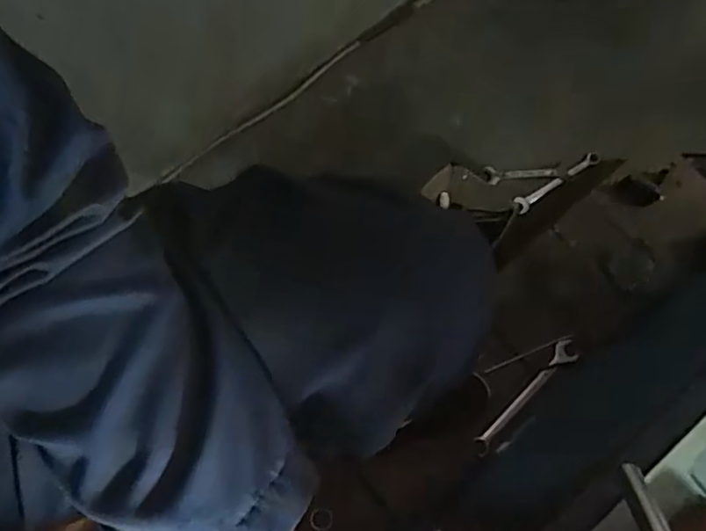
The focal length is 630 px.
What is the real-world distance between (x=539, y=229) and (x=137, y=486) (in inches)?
31.39

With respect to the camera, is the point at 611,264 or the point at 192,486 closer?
the point at 192,486

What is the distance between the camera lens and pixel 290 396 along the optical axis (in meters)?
0.351

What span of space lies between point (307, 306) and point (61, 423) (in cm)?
13.3

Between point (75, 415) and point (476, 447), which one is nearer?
point (75, 415)

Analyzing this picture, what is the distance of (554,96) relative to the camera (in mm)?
1195

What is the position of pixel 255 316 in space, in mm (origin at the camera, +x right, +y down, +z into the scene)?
(-53, 28, 344)

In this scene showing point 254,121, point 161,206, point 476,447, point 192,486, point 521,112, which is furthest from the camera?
point 521,112

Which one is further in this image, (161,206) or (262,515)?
(161,206)

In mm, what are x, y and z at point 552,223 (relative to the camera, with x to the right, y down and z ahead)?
(302, -63, 960)

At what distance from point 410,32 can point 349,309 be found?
2.848 feet

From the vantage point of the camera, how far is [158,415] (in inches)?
11.44

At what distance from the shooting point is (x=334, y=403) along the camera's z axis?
355 mm

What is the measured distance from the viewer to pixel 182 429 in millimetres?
293

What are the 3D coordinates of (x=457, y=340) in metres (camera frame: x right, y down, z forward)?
(0.056, 0.040, 0.342)

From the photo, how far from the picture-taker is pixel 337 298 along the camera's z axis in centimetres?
35.0

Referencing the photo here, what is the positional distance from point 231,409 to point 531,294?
679mm

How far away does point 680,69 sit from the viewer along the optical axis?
4.112 ft

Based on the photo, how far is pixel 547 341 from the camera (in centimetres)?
88.9

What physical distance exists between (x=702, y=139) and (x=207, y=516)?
139.0 centimetres

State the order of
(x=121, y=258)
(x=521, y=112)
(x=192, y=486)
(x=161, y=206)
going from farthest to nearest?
(x=521, y=112) → (x=161, y=206) → (x=121, y=258) → (x=192, y=486)

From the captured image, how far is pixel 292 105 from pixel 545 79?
1.561 feet

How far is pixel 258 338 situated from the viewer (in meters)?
0.343
